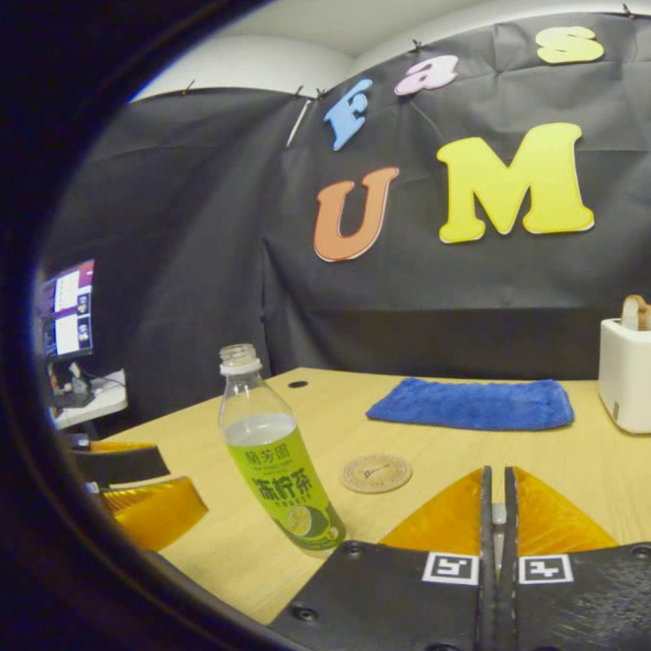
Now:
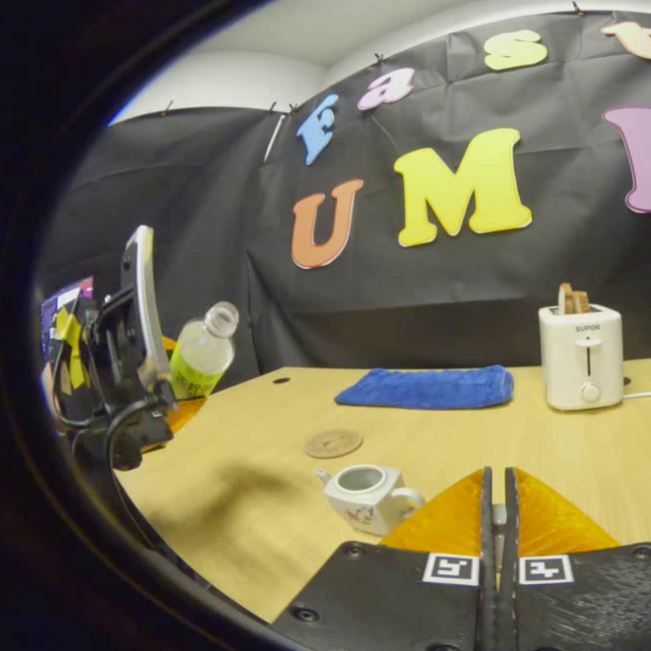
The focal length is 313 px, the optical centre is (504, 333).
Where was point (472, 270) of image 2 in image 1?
[524, 273]
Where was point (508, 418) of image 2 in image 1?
[573, 441]
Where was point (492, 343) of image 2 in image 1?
[542, 353]
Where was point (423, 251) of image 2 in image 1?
[467, 249]
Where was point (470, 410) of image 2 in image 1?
[530, 432]
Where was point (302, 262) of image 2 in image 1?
[326, 254]
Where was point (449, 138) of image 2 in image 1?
[501, 129]
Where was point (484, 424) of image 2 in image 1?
[548, 449]
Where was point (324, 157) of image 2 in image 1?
[355, 143]
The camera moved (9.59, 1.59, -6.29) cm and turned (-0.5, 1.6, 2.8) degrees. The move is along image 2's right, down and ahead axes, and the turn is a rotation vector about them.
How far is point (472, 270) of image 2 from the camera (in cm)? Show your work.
Same point in image 1: (524, 273)
Lens distortion: too large to triangulate
Depth by eye ≈ 73.5 cm
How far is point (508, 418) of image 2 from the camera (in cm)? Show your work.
Same point in image 1: (573, 441)
Lens distortion: too large to triangulate
Depth by eye ≈ 47.9 cm
